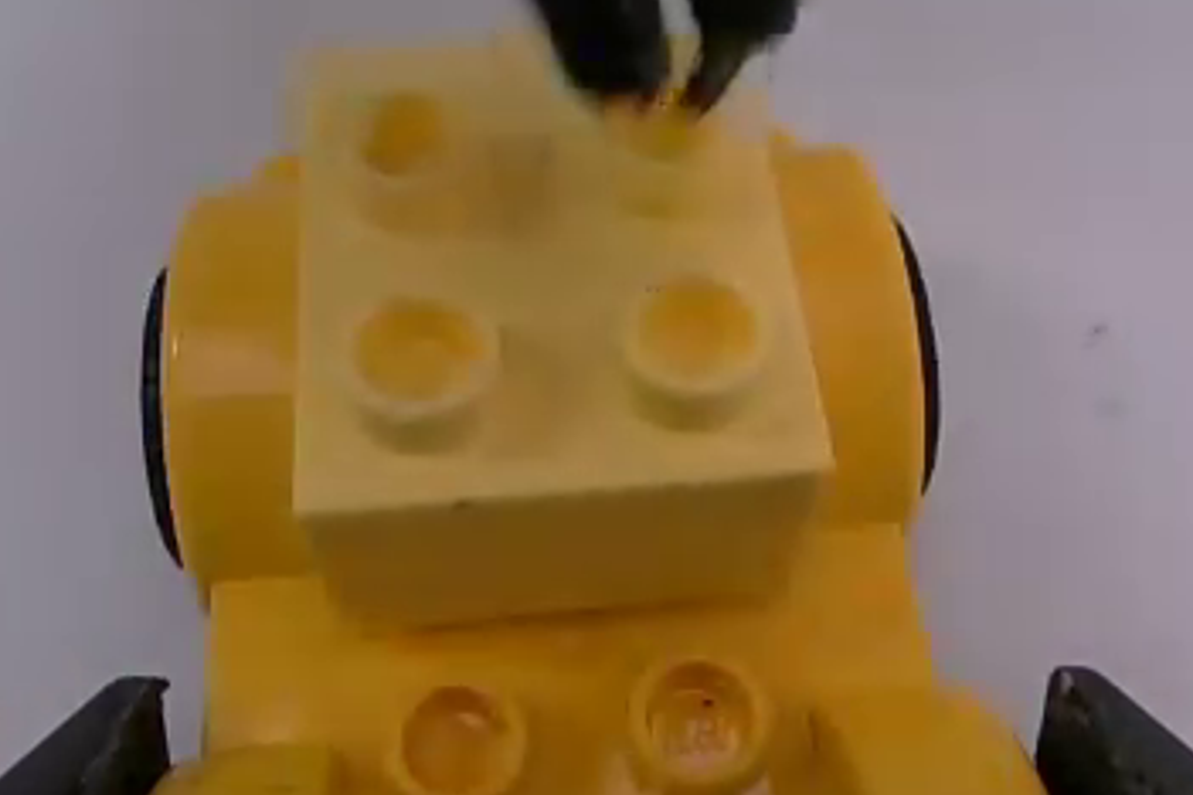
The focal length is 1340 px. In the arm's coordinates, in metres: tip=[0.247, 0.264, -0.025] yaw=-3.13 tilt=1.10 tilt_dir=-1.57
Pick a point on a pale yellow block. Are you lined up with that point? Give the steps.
Pale yellow block: at (555, 433)
Spot straight below the gripper: (618, 755)
Offset right in the image: about -0.004 m
Offset up in the image: about 0.012 m
Image right, in the arm's axes = (cos(yaw), sin(yaw)) = (cos(-3.13), sin(-3.13)) = (-1.000, -0.012)
Image up, in the arm's axes = (-sin(yaw), cos(yaw)) = (0.012, -1.000)
Move = offset right * image right + offset up * image up = -0.004 * (-1.000, -0.012) + 0.012 * (0.012, -1.000) = (0.004, -0.012) m
Goal = tip + move = (0.247, 0.264) + (0.004, -0.012) = (0.251, 0.252) m
Distance to move = sqrt(0.004^2 + (-0.012)^2) = 0.013 m
Lined up (within 0.02 m)? 0.013 < 0.02, so yes
